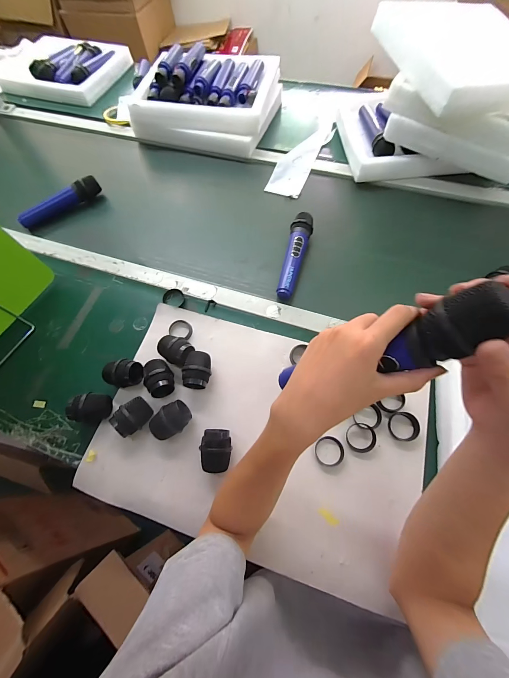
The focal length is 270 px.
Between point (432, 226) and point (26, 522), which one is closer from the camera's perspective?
point (432, 226)

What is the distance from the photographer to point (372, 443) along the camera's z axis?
426mm

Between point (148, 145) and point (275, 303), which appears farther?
point (148, 145)

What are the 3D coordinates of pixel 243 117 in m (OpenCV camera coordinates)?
(-0.028, -0.544, 0.674)

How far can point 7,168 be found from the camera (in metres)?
0.866

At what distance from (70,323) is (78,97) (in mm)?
812

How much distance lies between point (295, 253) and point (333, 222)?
0.160 m

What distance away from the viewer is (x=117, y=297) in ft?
1.859

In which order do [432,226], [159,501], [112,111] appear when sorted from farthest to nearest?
[112,111] > [432,226] > [159,501]

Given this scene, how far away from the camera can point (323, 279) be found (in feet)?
1.989

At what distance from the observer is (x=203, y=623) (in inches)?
9.46

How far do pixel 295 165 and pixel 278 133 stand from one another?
267mm

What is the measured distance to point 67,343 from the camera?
52.9cm

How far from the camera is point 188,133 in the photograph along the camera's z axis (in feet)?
2.418

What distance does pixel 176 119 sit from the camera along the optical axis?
727mm

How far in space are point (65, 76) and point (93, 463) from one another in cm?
115.1

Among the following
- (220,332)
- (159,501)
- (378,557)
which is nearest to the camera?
(378,557)

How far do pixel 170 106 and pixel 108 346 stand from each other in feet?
2.140

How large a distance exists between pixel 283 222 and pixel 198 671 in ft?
2.239

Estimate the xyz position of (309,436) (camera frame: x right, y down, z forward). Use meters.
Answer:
(0.046, 0.081, 0.228)

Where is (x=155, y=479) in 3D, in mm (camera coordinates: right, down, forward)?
(-158, 224, 439)

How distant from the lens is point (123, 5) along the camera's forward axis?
1.642m

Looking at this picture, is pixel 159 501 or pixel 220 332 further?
pixel 220 332
